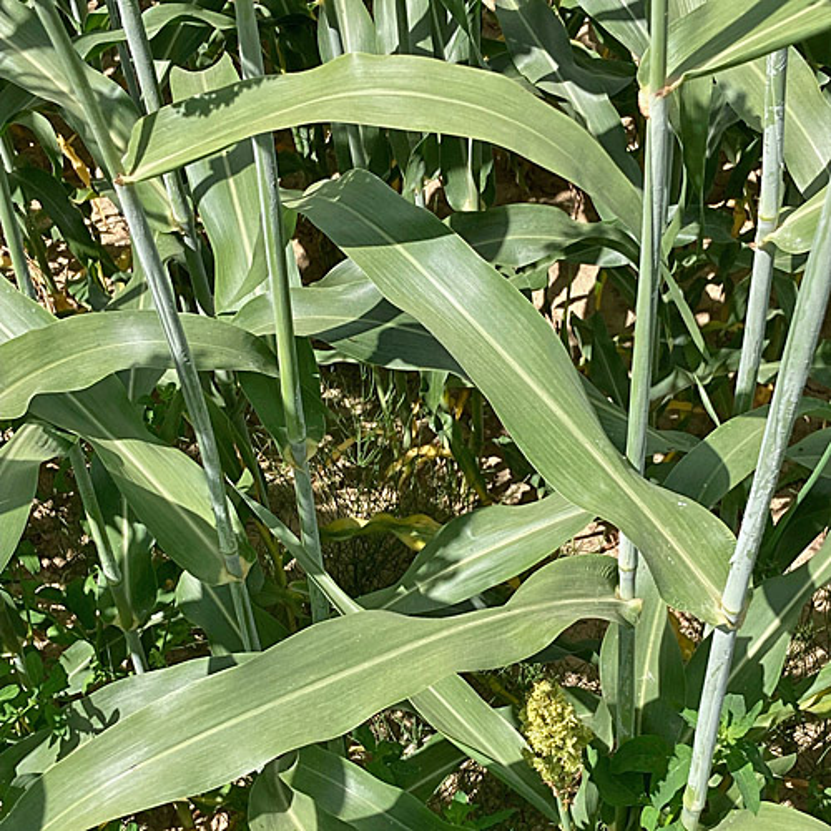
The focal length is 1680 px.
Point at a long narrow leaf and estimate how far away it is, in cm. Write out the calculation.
Location: (521, 378)
Edge pixels: (341, 178), (720, 620)
Apparent span = sqrt((720 - 341)^2 + (620 - 178)^2) = 582 px
True span ≈ 52.9 cm
Distance from the camera = focal length * true span / apparent span = 1680 * 52.9 / 582 = 152.7 cm
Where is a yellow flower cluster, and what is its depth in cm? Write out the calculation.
Location: (554, 735)
Edge pixels: (542, 682), (565, 788)
Apparent span = sqrt((565 - 542)^2 + (788 - 682)^2) = 108 px
True span ≈ 10.2 cm
Distance from the camera = focal length * true span / apparent span = 1680 * 10.2 / 108 = 158.7 cm
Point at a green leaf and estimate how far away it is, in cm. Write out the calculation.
Location: (394, 110)
Edge pixels: (150, 115), (604, 150)
Apparent span = sqrt((604 - 150)^2 + (150 - 115)^2) = 455 px
True span ≈ 38.7 cm
Distance from the camera = focal length * true span / apparent span = 1680 * 38.7 / 455 = 142.9 cm
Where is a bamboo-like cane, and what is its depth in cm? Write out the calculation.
Location: (762, 231)
Edge pixels: (745, 411), (785, 49)
Apparent span = sqrt((785 - 745)^2 + (411 - 49)^2) = 364 px
True span ≈ 35.5 cm
Distance from the camera = focal length * true span / apparent span = 1680 * 35.5 / 364 = 163.8 cm
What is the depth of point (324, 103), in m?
1.412
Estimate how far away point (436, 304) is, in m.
1.547
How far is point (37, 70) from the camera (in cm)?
160.1
